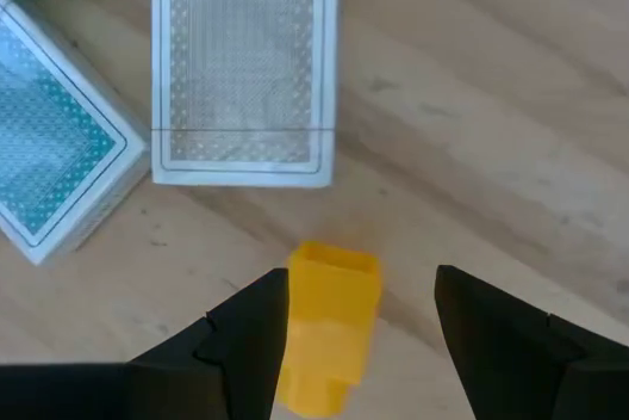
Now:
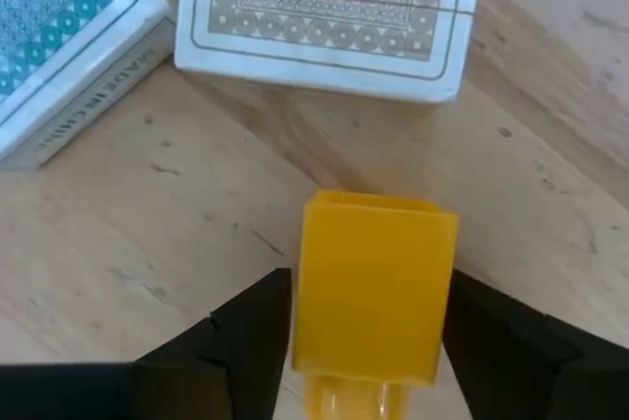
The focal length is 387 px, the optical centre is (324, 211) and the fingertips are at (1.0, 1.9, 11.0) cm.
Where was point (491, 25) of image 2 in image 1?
[359, 121]
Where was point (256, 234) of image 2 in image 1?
[227, 281]
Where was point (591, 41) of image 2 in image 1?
[431, 124]
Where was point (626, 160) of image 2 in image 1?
[469, 200]
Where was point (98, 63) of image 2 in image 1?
[106, 187]
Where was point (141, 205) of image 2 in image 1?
[145, 270]
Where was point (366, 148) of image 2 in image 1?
[290, 214]
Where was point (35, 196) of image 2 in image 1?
[74, 272]
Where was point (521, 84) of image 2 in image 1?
[387, 157]
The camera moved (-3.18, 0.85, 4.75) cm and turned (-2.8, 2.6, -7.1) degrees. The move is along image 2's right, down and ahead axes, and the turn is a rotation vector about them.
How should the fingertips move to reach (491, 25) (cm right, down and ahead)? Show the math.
Same point in image 1: (359, 121)
Lens distortion: small
Without the rotation = (359, 121) rotated by (2.8, -2.6, 7.1) degrees = (354, 105)
Shift in x = 354 - 491 = -137 px
Pixels from centre = 354 - 324 = 30 px
Depth = (focal length * move right - pixels from centre * move ahead) / shift = (387 * (-3.18) - 30 * 4.75) / (-137) = (-1230.66 - 142.5) / (-137) = -1373.16 / (-137) = 10.0 cm
Right of the camera = (x - centre x) * depth / focal length = (491 - 324) * 10.0 / 387 = 4.3 cm
Down from the camera = (y - centre y) * depth / focal length = (25 - 211) * 10.0 / 387 = -4.8 cm
Offset = (right, down, depth) - fingertips = (4.3, -4.8, 10.0) - (1.0, 1.9, 11.0) = (3.3, -6.7, -1.0) cm
If I closed now, would that point be between the fingertips? no
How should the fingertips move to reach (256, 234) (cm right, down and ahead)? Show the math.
Same point in image 1: (227, 281)
Lens distortion: small
Without the rotation = (227, 281) rotated by (2.8, -2.6, 7.1) degrees = (202, 249)
Shift in x = 202 - 256 = -54 px
Pixels from centre = 202 - 324 = -122 px
Depth = (focal length * move right - pixels from centre * move ahead) / shift = (387 * (-3.18) - (-122) * 4.75) / (-54) = (-1230.66 - (-579.5)) / (-54) = -651.16 / (-54) = 12.1 cm
Right of the camera = (x - centre x) * depth / focal length = (256 - 324) * 12.1 / 387 = -2.1 cm
Down from the camera = (y - centre y) * depth / focal length = (234 - 211) * 12.1 / 387 = 0.7 cm
Offset = (right, down, depth) - fingertips = (-2.1, 0.7, 12.1) - (1.0, 1.9, 11.0) = (-3.1, -1.2, 1.1) cm
If I closed now, would that point be between the fingertips? maybe
